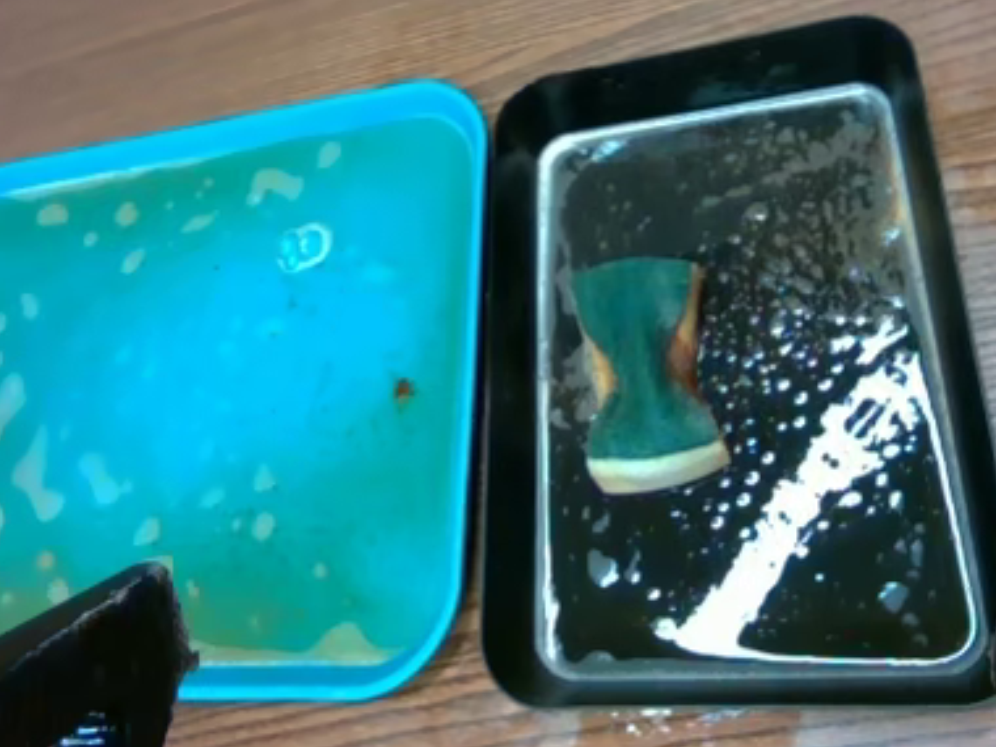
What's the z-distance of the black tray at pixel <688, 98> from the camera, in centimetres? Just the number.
40.3

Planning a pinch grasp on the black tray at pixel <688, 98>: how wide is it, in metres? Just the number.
0.200

